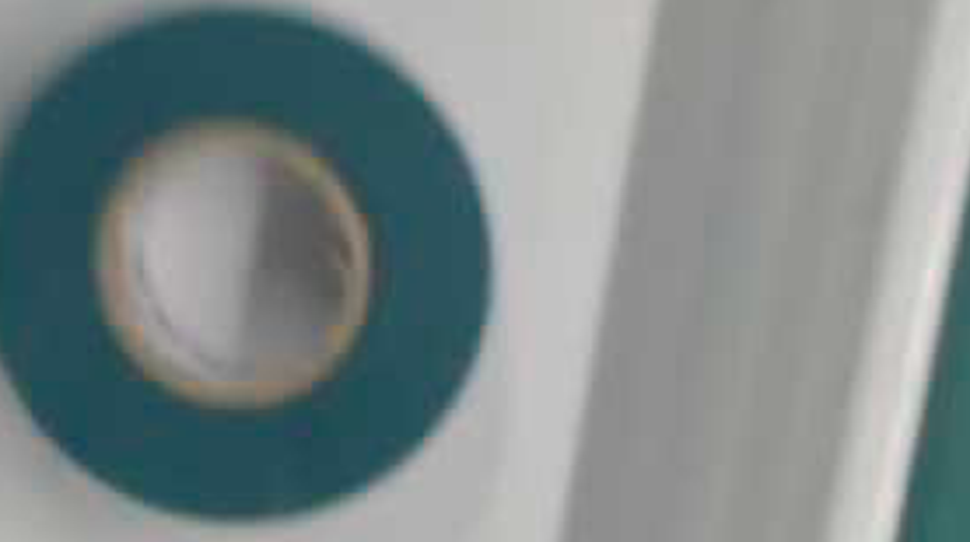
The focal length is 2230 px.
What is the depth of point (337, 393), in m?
0.305
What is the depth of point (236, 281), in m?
0.318
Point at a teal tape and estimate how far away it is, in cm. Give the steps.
Pixel: (288, 75)
Edge pixels: (236, 12), (236, 515)
Apparent size = 515 - 12 = 503 px
True size ≈ 6.8 cm
Depth = focal length · true size / apparent size = 2230 · 6.8 / 503 = 30.1 cm
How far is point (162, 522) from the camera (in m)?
0.329
